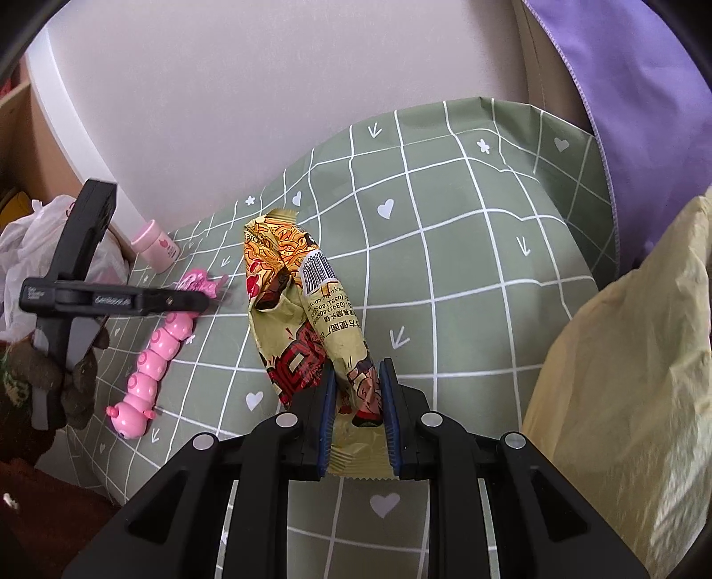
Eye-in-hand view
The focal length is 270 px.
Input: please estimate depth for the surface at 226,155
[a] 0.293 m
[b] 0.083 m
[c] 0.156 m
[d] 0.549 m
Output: [a]
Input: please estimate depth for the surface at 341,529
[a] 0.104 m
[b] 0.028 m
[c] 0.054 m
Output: [a]
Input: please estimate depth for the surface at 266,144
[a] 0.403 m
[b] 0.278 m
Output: [b]
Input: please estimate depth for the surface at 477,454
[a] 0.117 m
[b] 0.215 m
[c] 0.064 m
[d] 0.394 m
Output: [c]
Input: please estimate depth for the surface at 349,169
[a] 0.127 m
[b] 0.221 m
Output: [b]
